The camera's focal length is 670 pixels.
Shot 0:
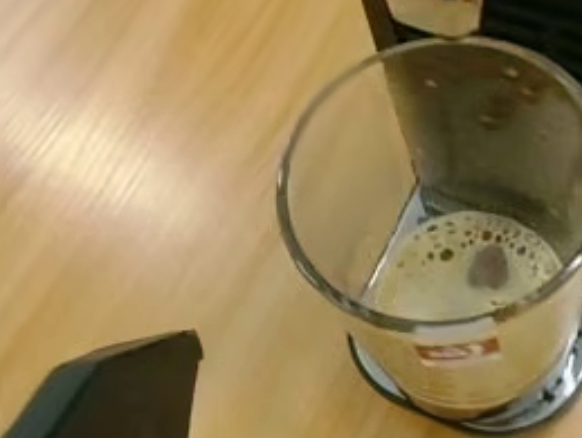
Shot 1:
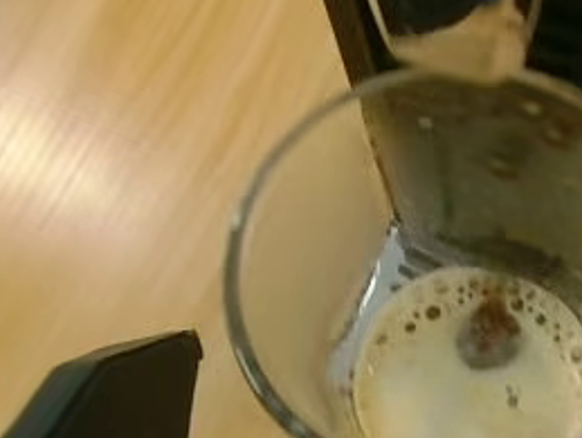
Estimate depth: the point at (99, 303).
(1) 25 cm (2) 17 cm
(1)
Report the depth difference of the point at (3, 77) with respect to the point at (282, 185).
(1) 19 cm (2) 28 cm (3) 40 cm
(1)
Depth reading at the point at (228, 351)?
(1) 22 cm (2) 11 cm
(1)
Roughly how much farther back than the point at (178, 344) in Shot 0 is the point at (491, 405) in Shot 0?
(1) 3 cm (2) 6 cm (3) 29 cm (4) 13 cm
(2)
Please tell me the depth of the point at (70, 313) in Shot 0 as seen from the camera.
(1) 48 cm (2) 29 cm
(2)
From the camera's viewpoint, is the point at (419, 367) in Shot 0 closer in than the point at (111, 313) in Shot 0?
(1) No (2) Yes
(2)
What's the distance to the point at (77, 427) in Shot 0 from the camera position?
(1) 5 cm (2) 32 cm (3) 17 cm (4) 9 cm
(4)
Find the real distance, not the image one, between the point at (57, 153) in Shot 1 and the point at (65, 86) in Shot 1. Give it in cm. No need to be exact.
3 cm
